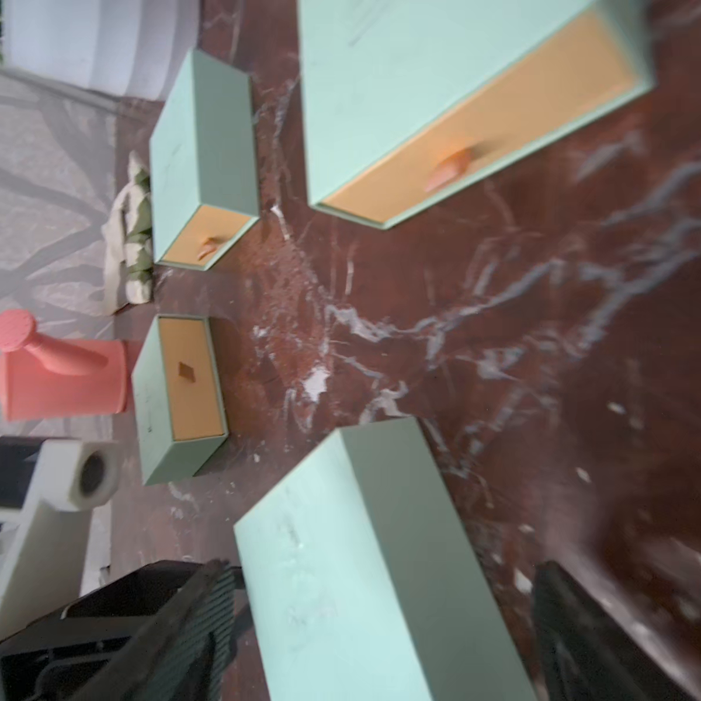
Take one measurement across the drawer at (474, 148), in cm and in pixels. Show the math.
Physical span ≈ 8.7 cm
Edge pixels: (372, 222), (620, 44)
Apparent span = sqrt((620 - 372)^2 + (222 - 44)^2) = 305 px
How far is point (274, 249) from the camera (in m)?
0.228
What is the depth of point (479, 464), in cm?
12.7
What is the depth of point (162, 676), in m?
0.067
